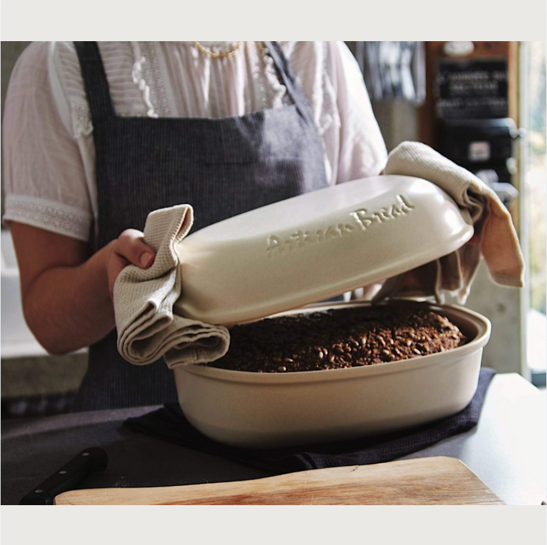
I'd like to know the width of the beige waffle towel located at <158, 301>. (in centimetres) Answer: approximately 10.6 centimetres
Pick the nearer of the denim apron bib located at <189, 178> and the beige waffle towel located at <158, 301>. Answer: the beige waffle towel
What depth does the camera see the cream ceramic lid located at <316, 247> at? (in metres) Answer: approximately 0.863 metres
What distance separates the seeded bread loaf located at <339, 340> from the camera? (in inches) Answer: approximately 36.3 inches
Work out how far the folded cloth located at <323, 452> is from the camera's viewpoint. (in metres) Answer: approximately 0.918 metres
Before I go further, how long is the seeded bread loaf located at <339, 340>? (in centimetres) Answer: approximately 24.6 centimetres
